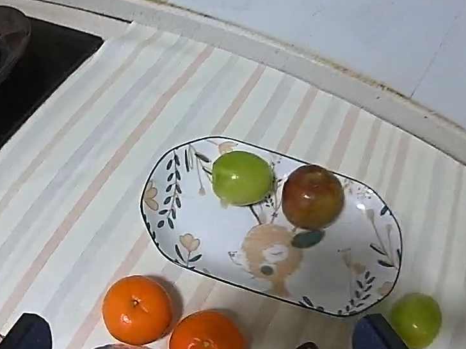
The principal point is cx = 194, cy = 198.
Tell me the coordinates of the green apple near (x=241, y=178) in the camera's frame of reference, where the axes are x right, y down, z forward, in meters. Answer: 0.040, -0.025, 0.375
